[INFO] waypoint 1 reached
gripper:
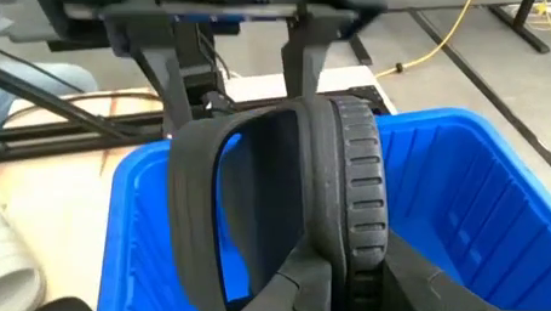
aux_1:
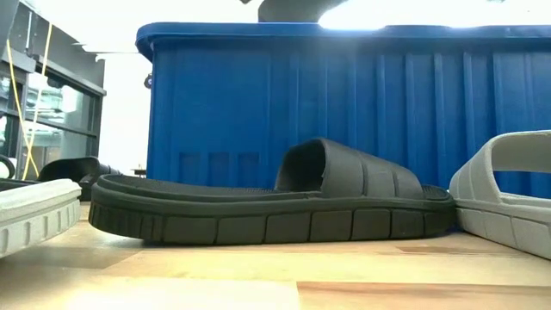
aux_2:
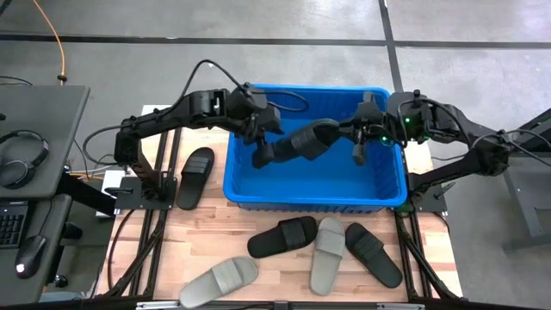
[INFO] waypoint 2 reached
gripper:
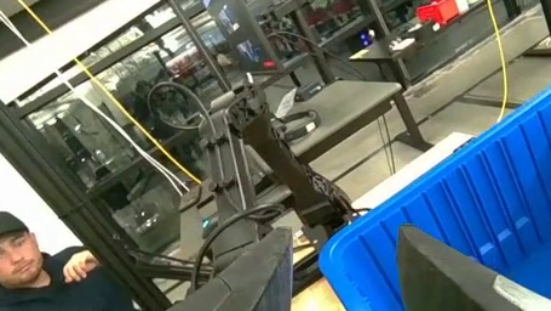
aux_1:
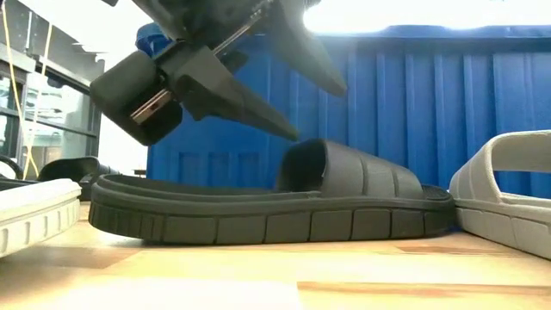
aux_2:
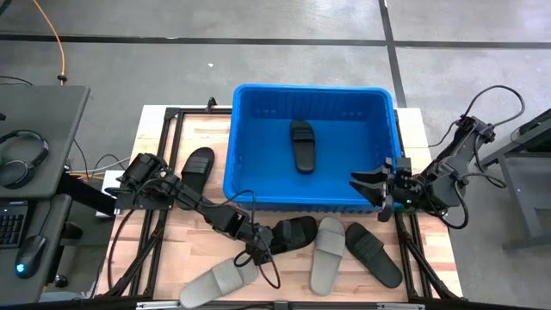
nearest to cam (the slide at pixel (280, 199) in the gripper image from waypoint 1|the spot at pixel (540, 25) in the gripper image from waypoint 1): The slide at pixel (280, 199) in the gripper image from waypoint 1.
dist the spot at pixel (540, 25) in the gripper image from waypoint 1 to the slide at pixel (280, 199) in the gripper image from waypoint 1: 378.2 cm.
